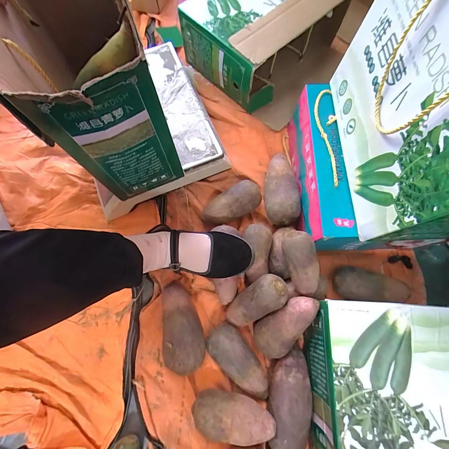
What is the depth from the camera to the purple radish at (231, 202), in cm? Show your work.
Edge pixels: (202, 218), (260, 189)
True size across the view: about 14.4 cm
Apparent size = sqrt((260 - 202)^2 + (218 - 189)^2) = 65 px
Focal length: about 240 px
Depth = focal length * true size / apparent size = 240 * 14.4 / 65 = 53.2 cm
